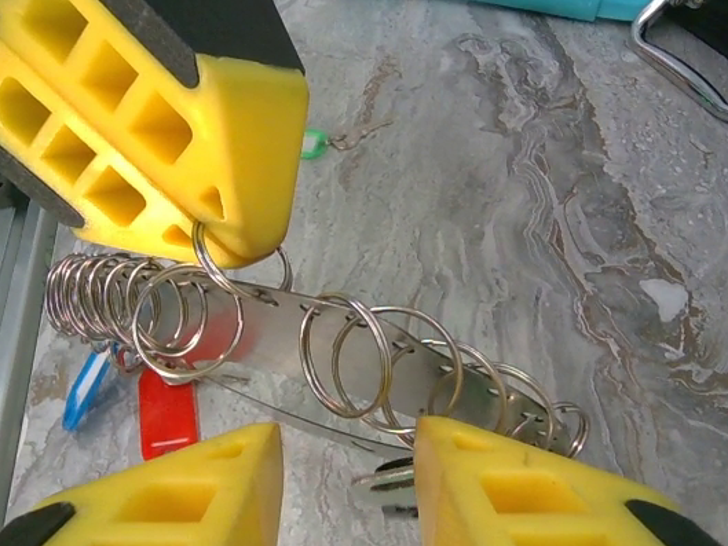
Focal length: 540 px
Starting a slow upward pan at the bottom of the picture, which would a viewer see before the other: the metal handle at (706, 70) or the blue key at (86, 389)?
the blue key
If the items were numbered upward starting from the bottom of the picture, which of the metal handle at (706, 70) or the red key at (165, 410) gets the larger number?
the metal handle
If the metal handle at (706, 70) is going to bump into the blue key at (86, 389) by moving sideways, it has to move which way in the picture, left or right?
left
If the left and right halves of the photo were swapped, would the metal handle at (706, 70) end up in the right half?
no
